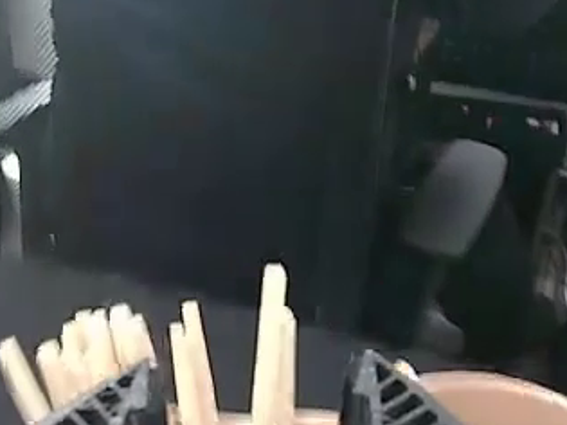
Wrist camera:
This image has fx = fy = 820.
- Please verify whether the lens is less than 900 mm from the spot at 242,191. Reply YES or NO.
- YES
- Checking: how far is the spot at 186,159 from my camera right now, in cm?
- 63.0 cm
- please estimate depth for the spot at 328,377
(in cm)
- 43.9 cm
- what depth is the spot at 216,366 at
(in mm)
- 443 mm
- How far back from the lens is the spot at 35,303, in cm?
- 48.6 cm
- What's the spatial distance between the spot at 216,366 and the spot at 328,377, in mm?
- 61 mm
